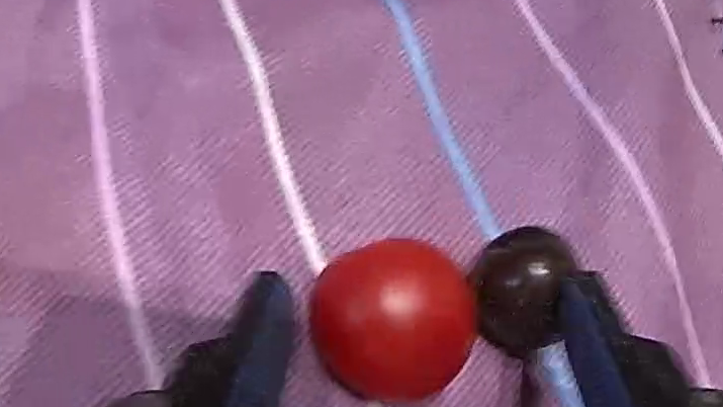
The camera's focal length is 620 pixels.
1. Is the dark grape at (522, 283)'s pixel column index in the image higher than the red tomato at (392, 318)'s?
Yes
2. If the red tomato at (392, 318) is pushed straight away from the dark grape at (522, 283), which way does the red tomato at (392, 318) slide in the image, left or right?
Left
